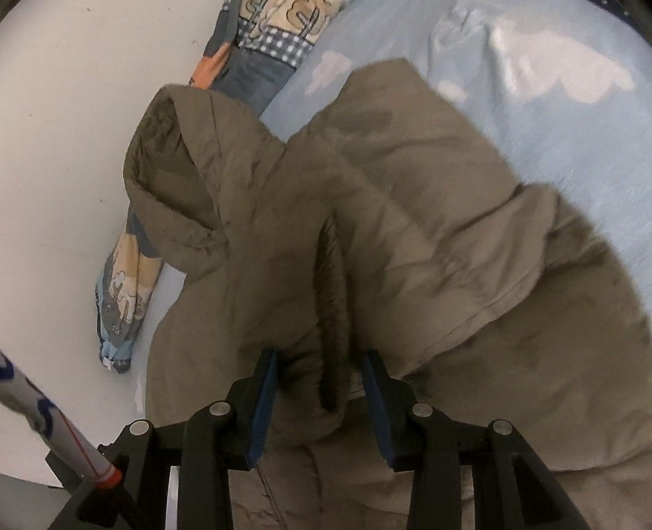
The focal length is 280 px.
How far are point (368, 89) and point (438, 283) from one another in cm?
13.3

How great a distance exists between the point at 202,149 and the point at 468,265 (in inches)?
11.99

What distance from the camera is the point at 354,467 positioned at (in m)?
0.120

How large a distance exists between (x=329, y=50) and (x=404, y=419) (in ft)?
1.569

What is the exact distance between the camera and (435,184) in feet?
0.396

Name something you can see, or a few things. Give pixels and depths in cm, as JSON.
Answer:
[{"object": "folded-over sleeve", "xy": [480, 254], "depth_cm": 10.4}]

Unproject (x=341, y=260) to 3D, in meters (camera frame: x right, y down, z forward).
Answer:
(0.008, -0.002, 0.136)

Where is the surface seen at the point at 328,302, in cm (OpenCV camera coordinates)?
(0.1, 1.7, 12.8)

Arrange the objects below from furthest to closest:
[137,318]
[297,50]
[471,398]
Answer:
[137,318], [297,50], [471,398]

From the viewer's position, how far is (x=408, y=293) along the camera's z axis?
4.64 inches

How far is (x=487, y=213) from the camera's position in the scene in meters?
0.105

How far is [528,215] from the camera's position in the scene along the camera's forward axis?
95 mm

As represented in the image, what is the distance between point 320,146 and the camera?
189 mm

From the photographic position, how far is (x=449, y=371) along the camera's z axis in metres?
0.112

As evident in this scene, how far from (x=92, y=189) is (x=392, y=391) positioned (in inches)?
49.48

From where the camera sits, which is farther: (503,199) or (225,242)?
(225,242)

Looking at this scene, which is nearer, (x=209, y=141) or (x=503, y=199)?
(x=503, y=199)

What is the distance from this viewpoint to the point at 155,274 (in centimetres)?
64.4
